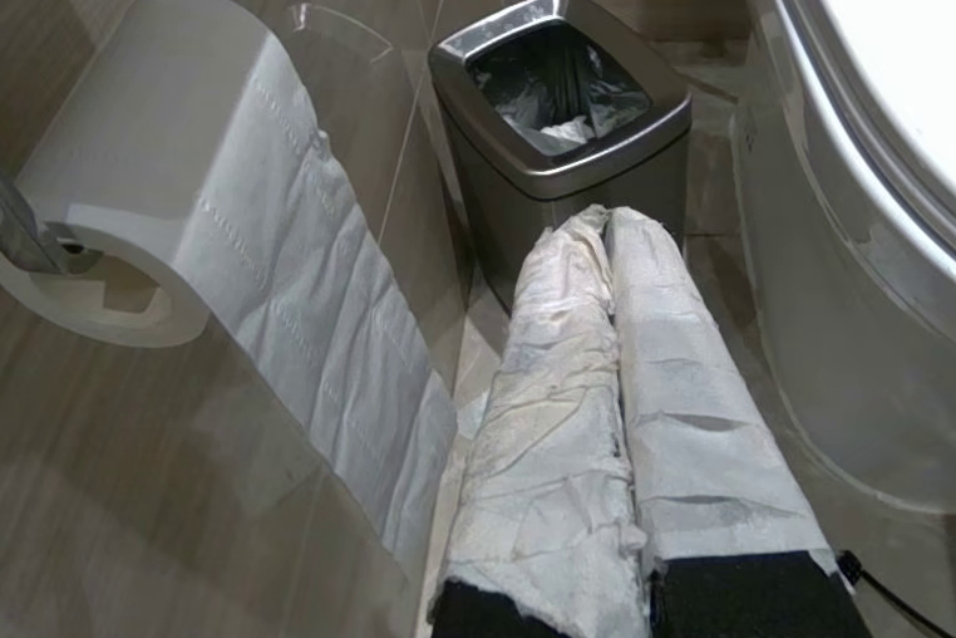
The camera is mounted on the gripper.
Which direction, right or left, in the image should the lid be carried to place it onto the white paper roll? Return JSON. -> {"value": "left"}
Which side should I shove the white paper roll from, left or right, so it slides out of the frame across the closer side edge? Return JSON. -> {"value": "right"}
